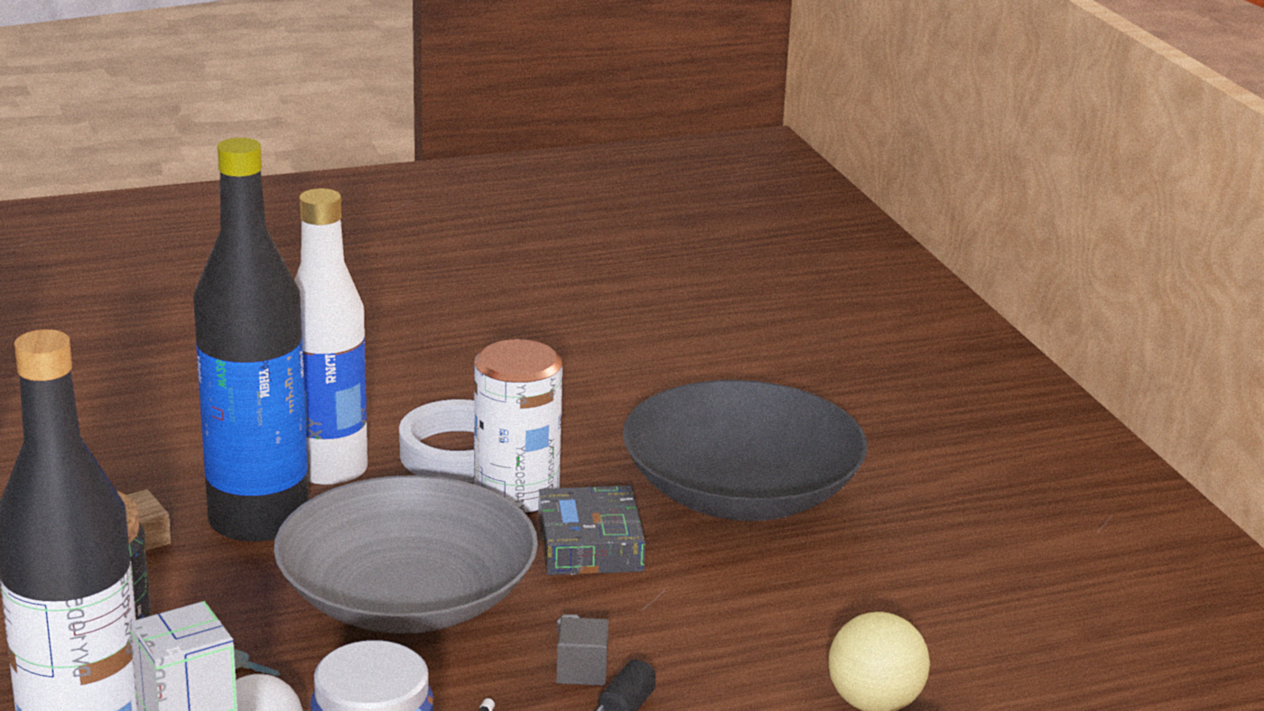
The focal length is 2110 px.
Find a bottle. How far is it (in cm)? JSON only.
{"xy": [249, 363], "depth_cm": 150.1}
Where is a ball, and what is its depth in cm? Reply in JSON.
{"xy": [878, 662], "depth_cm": 136.9}
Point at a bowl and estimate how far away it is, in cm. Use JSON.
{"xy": [744, 447], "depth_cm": 170.7}
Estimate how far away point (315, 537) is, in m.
1.531
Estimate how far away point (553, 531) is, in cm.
154.6
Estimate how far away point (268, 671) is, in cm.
141.9
